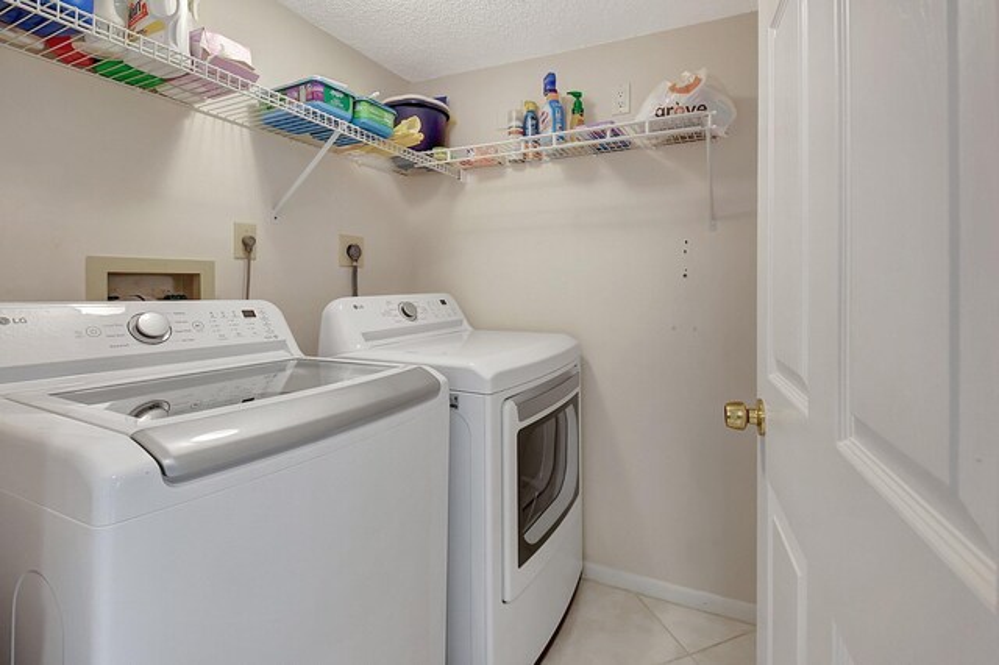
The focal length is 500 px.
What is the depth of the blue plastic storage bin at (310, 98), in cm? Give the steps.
Opposite edges: (262, 104), (352, 121)
Actual span ~ 27.8 cm
Apparent span = sqrt((352 - 262)**2 + (121 - 104)**2) = 92 px
Distance = focal length * actual span / apparent span = 500 * 27.8 / 92 = 151.1 cm
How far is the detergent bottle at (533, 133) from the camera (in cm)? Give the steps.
Opposite edges: (529, 100), (533, 160)
Actual span ~ 23.8 cm
Apparent span = sqrt((533 - 529)**2 + (160 - 100)**2) = 60 px
Distance = focal length * actual span / apparent span = 500 * 23.8 / 60 = 198.3 cm
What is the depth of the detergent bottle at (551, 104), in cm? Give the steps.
Opposite edges: (548, 72), (554, 145)
Actual span ~ 28.7 cm
Apparent span = sqrt((554 - 548)**2 + (145 - 72)**2) = 73 px
Distance = focal length * actual span / apparent span = 500 * 28.7 / 73 = 196.6 cm
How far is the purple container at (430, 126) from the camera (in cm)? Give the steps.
Opposite edges: (385, 105), (447, 105)
Actual span ~ 26.3 cm
Apparent span = 447 - 385 = 62 px
Distance = focal length * actual span / apparent span = 500 * 26.3 / 62 = 212.1 cm
